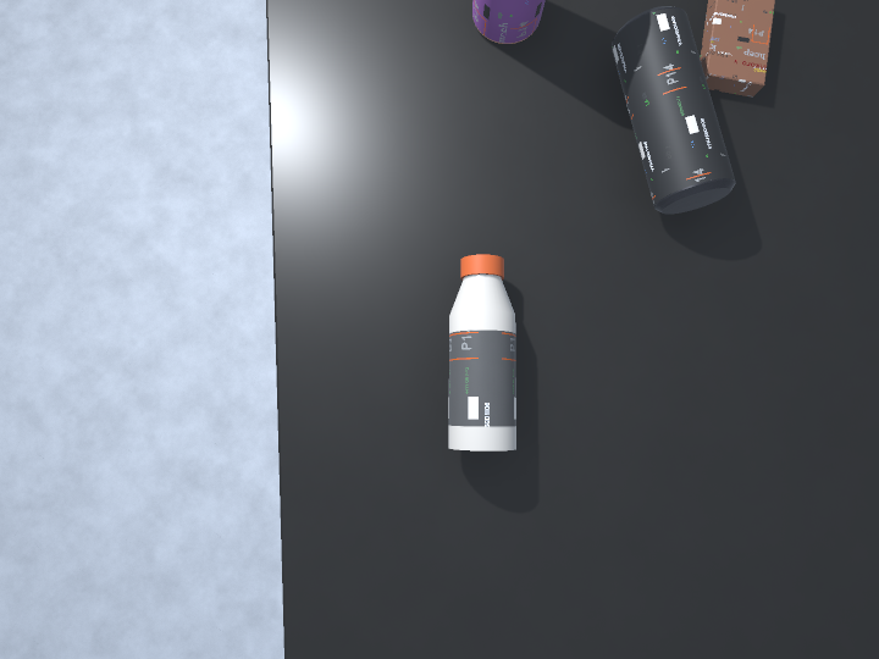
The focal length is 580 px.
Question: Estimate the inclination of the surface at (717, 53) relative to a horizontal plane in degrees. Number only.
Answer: 1

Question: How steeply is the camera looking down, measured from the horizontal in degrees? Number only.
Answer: 82

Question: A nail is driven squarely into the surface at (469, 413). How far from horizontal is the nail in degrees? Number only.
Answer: 64

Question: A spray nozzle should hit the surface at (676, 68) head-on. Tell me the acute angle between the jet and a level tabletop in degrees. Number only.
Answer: 86

